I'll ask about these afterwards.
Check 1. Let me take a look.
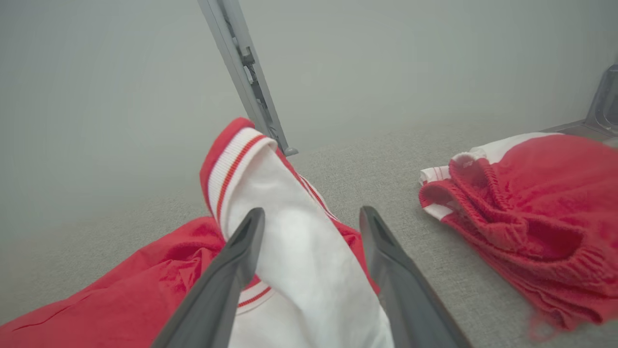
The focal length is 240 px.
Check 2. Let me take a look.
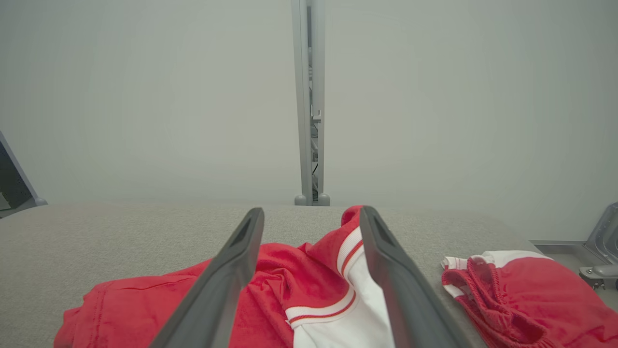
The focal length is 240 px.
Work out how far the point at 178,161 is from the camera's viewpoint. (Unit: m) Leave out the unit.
0.754
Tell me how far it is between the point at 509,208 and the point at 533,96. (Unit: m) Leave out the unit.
0.344
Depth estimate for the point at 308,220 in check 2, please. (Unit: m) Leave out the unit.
0.427
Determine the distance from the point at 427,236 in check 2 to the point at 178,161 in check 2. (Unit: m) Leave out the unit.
0.728
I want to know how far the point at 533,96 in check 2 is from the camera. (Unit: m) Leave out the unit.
0.596
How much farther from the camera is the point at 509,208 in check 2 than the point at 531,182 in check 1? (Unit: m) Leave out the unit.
0.579
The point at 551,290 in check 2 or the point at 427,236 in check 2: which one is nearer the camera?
point at 551,290 in check 2
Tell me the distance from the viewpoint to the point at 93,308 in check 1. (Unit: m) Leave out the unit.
0.186
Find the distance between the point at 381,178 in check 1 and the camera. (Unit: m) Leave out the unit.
0.265
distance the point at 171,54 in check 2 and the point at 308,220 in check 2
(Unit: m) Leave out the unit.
0.575
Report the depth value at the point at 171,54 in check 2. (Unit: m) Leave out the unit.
0.613
